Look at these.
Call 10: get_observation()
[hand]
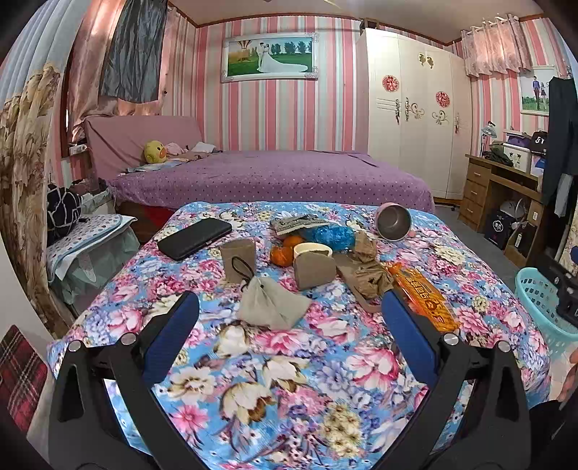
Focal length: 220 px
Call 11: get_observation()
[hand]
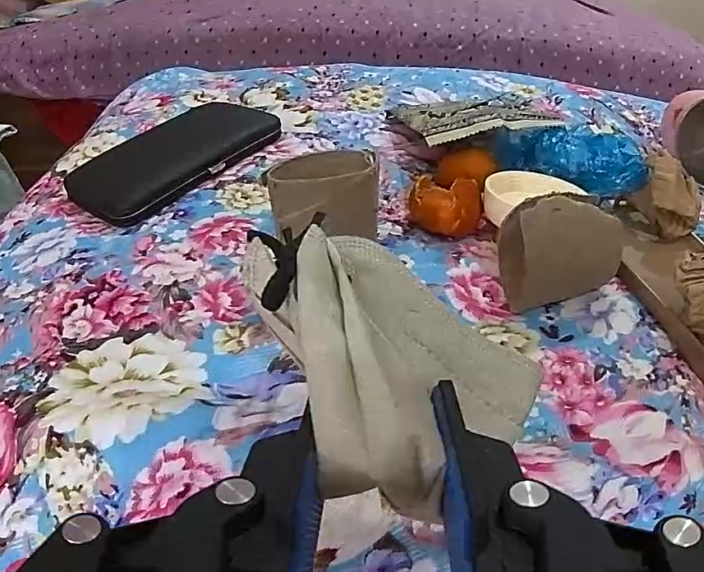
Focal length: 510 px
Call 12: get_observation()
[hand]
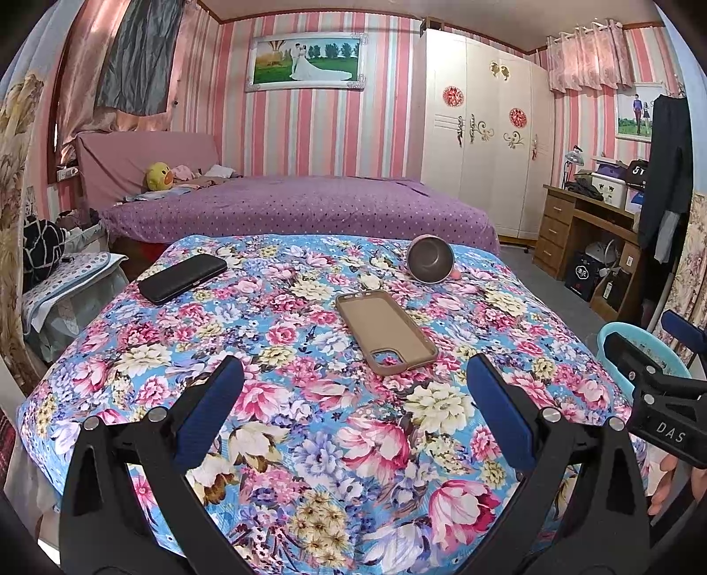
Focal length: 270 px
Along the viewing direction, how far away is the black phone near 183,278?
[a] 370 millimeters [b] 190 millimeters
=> [a]
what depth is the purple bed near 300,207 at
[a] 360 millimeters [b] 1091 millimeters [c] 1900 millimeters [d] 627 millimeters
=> [b]
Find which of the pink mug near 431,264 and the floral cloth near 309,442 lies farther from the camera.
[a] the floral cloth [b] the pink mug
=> [b]
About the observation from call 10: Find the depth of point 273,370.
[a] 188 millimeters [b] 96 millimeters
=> [a]
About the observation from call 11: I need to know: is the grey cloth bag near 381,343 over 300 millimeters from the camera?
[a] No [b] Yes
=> [a]
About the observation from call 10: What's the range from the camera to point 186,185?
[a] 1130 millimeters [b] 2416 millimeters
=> [a]
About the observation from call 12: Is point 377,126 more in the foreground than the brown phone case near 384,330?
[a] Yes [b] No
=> [b]
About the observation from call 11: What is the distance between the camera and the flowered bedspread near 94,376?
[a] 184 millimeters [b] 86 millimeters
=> [a]
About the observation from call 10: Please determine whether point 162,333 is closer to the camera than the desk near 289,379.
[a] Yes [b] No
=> [a]
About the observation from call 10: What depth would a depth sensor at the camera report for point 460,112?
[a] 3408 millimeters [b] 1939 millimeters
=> [b]
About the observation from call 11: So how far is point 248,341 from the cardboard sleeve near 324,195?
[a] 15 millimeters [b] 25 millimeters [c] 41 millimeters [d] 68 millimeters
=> [d]
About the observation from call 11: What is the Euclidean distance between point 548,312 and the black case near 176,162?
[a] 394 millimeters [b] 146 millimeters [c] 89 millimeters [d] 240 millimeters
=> [d]
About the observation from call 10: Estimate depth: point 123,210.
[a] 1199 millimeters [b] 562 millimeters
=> [a]
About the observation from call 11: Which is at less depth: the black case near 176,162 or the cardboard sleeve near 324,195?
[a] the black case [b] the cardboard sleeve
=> [b]
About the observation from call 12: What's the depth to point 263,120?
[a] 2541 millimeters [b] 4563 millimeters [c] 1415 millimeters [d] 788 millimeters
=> [a]
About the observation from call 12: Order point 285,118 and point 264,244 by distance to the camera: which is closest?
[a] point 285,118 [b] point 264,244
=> [b]
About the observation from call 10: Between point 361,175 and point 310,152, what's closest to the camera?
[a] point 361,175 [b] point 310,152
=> [a]
